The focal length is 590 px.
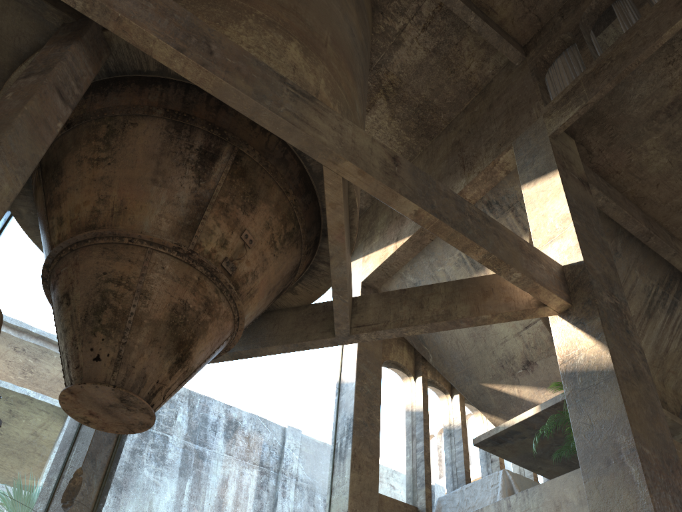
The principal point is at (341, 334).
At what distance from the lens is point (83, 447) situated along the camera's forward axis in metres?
7.33

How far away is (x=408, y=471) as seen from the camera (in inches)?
1842

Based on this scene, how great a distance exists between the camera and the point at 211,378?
2587 cm

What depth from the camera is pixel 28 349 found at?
40261 millimetres

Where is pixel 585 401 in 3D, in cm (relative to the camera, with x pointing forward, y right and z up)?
(597, 250, -68)

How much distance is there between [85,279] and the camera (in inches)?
203

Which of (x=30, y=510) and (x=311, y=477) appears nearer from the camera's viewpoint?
(x=30, y=510)

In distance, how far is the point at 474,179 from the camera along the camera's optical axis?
32.0 feet

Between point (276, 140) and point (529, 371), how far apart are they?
6084 mm

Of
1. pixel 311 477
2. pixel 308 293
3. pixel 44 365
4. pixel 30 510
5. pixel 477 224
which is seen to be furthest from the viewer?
pixel 311 477

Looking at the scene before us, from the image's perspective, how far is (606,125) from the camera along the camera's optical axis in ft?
29.1

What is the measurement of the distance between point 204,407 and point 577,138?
45.0m

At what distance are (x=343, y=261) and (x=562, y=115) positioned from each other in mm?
4406

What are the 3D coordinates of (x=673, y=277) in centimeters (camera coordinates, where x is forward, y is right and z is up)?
(1096, 621, 108)

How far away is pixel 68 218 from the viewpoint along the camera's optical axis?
5392mm

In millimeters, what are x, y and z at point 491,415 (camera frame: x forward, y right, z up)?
(10517, 2699, -1444)

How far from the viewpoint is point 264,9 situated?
6100 mm

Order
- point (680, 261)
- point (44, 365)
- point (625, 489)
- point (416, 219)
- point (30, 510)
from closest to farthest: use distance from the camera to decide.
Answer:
point (625, 489) < point (416, 219) < point (680, 261) < point (30, 510) < point (44, 365)

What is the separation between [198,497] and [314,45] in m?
45.3

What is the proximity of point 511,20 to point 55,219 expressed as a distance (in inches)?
323

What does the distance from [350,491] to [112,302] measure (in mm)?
5237

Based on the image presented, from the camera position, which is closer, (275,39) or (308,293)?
(275,39)

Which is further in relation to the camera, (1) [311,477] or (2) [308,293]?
(1) [311,477]
